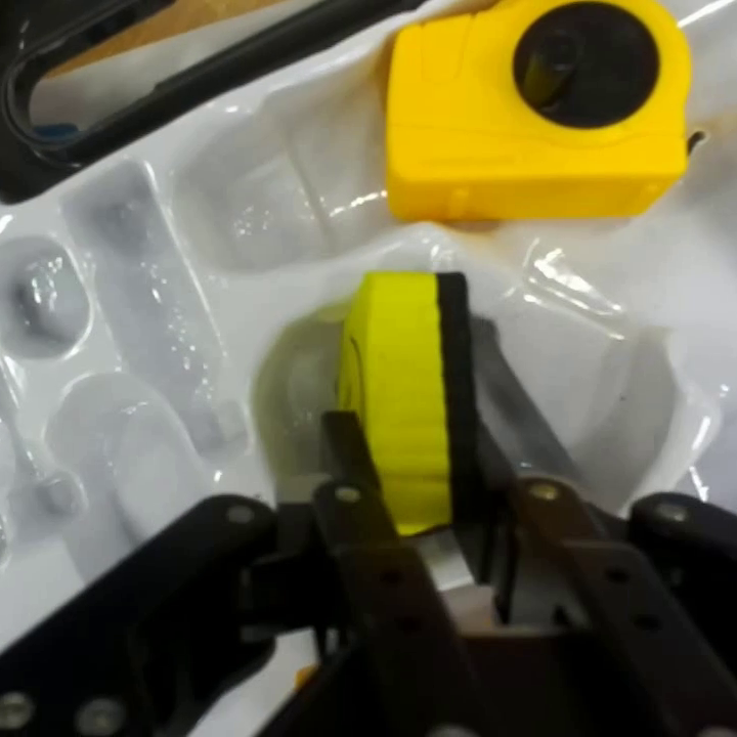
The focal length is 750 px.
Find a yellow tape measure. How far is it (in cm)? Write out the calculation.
Location: (535, 132)
Edges: (386, 112), (685, 108)
Size in pixels = sqrt((685 - 386)**2 + (112 - 108)**2) = 299 px
True size ~ 6.1 cm
Distance = focal length * true size / size in pixels = 750 * 6.1 / 299 = 15.3 cm
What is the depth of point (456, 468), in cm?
14.8
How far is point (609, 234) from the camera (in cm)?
17.8
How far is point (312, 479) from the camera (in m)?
0.142
